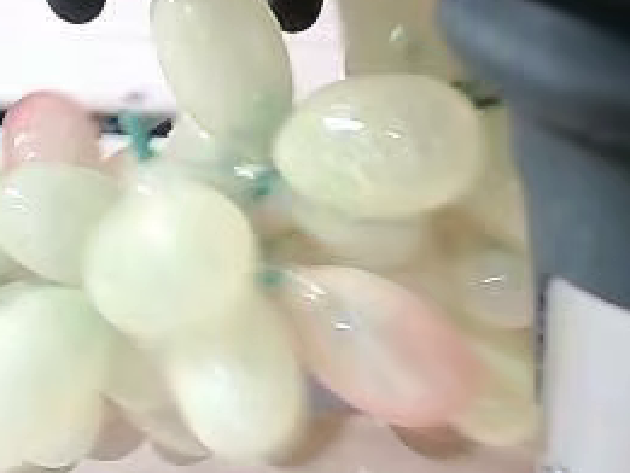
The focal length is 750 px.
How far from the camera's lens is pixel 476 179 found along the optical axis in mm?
123

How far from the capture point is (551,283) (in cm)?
7.2

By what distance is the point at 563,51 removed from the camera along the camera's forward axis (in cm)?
5.5

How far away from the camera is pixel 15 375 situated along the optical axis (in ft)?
0.441

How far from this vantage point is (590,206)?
2.48 inches

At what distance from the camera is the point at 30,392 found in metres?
0.135

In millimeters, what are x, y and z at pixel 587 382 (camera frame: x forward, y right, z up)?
(74, 25, -14)

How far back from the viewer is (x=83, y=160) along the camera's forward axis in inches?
6.53

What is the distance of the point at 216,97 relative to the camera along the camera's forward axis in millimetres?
140

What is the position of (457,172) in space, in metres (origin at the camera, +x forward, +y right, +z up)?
(0.118, 0.021, 0.010)

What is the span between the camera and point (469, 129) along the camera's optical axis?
4.66 inches

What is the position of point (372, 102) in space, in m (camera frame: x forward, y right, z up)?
(0.118, 0.009, 0.021)
